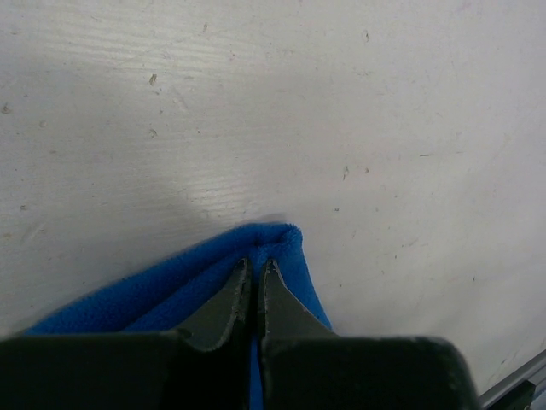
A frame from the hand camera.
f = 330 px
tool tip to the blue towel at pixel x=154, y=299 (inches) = 1.8
